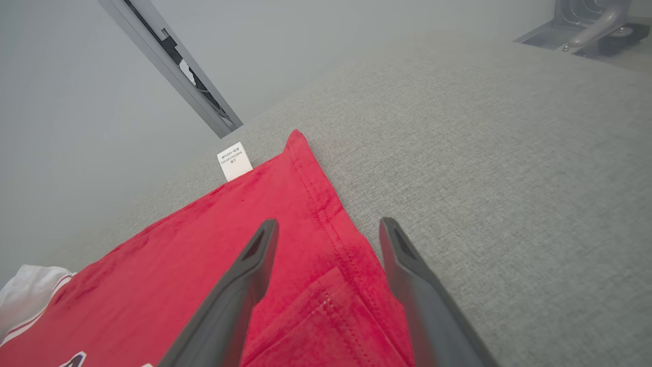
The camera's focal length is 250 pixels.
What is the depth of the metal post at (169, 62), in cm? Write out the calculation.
Actual span ≈ 7.4 cm
Endpoints: (159, 71), (186, 48)
Apparent span = √((186 - 159)² + (71 - 48)²) = 35 px
Distance from the camera = focal length × actual span / apparent span = 250 × 7.4 / 35 = 52.9 cm
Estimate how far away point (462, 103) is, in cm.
18.7
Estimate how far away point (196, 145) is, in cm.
63.1
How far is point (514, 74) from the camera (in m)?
0.190
